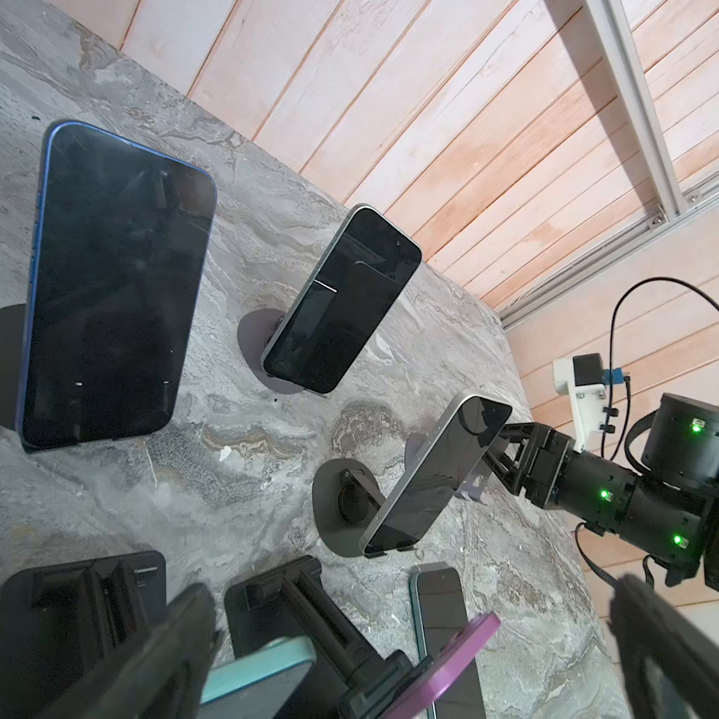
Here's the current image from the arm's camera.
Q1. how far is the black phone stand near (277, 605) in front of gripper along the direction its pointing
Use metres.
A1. 0.106m.

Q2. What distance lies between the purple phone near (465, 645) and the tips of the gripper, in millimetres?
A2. 120mm.

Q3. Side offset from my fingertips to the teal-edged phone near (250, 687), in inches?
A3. 1.9in left.

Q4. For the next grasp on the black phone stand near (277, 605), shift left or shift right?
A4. Left.

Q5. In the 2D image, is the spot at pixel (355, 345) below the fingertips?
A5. No.

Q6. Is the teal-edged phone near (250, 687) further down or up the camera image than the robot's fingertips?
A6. Down.

